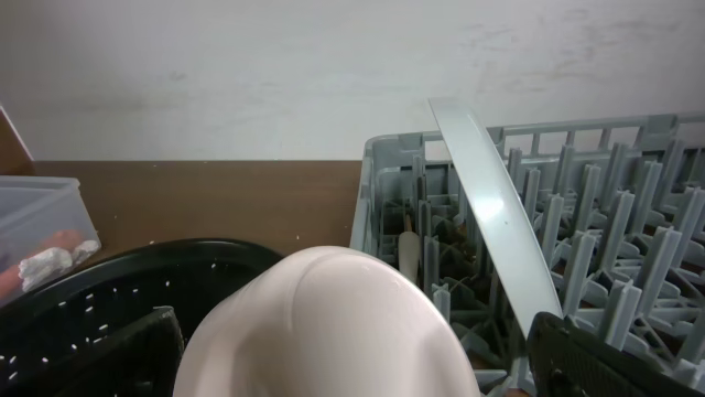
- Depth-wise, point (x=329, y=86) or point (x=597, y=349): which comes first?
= point (x=597, y=349)
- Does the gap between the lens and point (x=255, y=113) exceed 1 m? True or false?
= False.
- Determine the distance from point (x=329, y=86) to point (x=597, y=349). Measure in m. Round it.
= 0.58
